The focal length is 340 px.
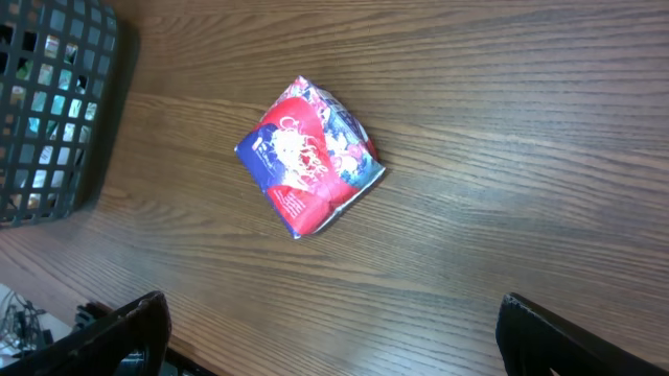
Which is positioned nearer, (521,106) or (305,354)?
(521,106)

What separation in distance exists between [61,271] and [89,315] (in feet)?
0.47

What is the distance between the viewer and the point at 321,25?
41.0 centimetres

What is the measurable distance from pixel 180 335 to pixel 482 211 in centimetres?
44.4

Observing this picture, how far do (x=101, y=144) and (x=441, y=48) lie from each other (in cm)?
55.0

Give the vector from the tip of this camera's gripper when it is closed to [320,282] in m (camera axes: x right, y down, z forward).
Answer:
(-0.013, 0.078, 0.303)

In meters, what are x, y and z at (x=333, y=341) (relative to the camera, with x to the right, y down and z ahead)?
(0.003, 0.178, 0.388)

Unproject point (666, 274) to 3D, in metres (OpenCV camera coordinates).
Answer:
(0.269, 0.071, 0.270)

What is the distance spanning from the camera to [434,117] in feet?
1.15

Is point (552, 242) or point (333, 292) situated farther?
point (333, 292)

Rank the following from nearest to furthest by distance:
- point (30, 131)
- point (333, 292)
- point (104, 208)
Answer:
point (333, 292) → point (30, 131) → point (104, 208)

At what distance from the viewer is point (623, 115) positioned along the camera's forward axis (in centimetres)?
28.5

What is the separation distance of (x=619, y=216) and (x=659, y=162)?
0.05m

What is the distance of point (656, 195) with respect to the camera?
0.27m

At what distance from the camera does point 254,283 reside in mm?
437

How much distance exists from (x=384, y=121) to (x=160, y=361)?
0.32m

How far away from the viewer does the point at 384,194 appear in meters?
0.37

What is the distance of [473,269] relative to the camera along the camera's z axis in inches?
12.97

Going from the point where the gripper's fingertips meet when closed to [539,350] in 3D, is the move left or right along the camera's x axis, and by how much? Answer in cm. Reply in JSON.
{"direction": "right", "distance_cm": 4.8}

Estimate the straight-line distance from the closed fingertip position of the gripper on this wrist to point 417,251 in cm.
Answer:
27.5

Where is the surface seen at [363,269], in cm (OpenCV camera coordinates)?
(3.5, 9.3, 37.6)

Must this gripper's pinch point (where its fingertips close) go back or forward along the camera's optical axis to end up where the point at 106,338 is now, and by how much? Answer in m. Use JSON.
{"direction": "back", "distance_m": 0.025}

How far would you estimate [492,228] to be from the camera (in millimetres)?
324

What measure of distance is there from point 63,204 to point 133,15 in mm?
329

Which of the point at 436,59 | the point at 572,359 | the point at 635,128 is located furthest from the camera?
the point at 436,59

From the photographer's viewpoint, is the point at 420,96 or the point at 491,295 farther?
the point at 420,96

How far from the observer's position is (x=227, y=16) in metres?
0.47
